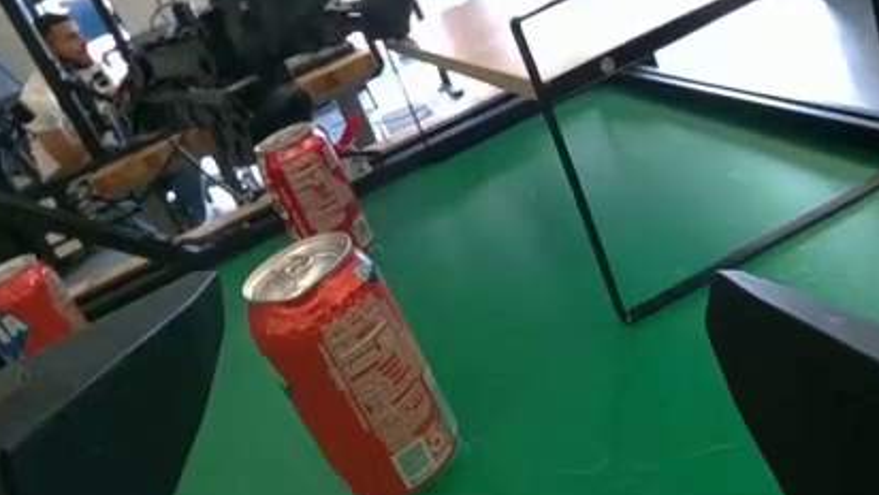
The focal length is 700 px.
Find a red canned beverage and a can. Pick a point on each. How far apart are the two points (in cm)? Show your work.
Red canned beverage: pixel (331, 336), depth: about 30.3 cm
Can: pixel (28, 314), depth: about 47.1 cm
Gap in the image plane: about 23.0 cm
Depth gap = 47.1 - 30.3 = 16.8 cm
Total distance = sqrt(gap in the image plane^2 + depth gap^2) = sqrt(23.0^2 + 16.8^2) = 28.5 cm
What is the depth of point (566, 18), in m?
0.464
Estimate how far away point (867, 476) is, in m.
0.075
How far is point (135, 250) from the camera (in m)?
0.740
